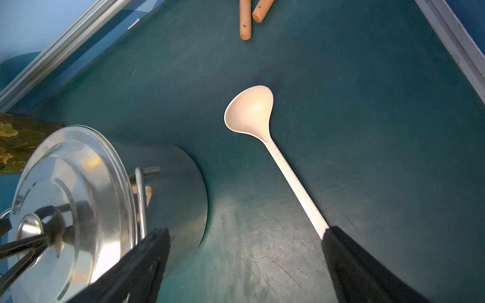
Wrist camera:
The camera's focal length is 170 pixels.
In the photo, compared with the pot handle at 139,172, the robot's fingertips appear lower.
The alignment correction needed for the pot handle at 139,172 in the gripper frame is 13.2 cm left and 3.2 cm down.
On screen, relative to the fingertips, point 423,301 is lower.
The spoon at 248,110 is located 22.8 cm from the end effector's fingertips.
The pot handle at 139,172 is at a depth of 20.7 cm.
